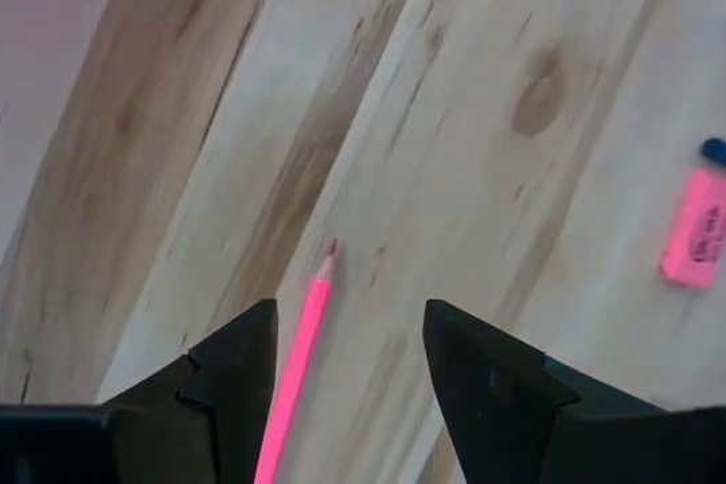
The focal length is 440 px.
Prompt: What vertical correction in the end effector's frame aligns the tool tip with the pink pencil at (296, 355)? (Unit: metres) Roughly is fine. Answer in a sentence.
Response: The up/down move of the end effector in its own frame that lines it up with the pink pencil at (296, 355) is 0.04 m down.

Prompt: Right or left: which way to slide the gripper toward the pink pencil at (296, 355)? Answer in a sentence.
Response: To center on the pink pencil at (296, 355), the arm must translate left.

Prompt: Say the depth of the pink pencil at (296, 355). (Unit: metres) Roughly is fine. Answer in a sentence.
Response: The pink pencil at (296, 355) is at a depth of 0.17 m.

